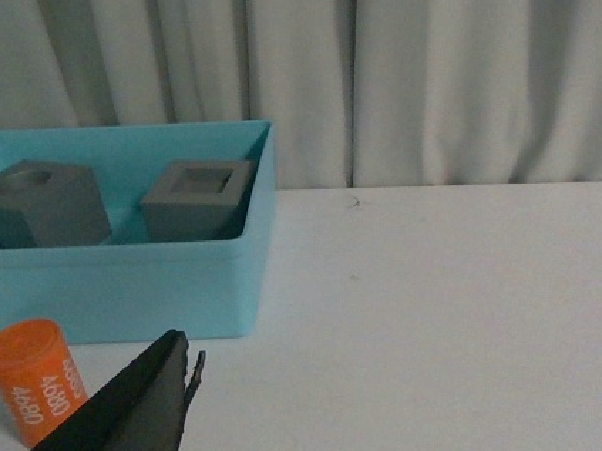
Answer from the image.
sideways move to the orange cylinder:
8.2 inches to the left
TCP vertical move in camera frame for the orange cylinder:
Down
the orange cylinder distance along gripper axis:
6.9 inches
